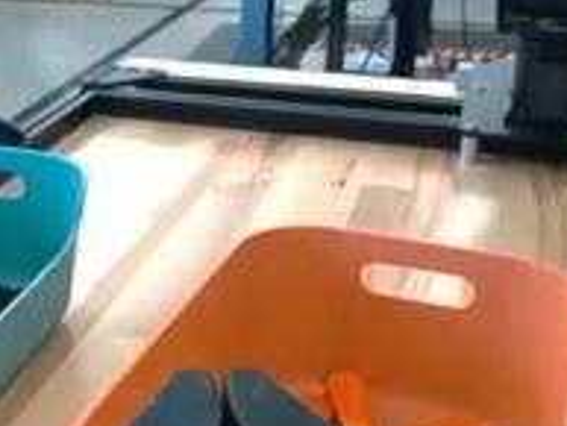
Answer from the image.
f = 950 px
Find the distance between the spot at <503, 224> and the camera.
63.9 cm
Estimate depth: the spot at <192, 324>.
36.4 cm
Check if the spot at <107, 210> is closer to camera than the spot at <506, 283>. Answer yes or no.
No
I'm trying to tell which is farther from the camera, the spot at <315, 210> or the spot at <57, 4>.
The spot at <57, 4>
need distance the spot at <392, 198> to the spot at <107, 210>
19.5 cm
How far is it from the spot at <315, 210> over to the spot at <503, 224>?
12.0 cm
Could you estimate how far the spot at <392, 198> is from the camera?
67.0 cm
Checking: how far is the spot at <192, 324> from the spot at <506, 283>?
13.4 cm
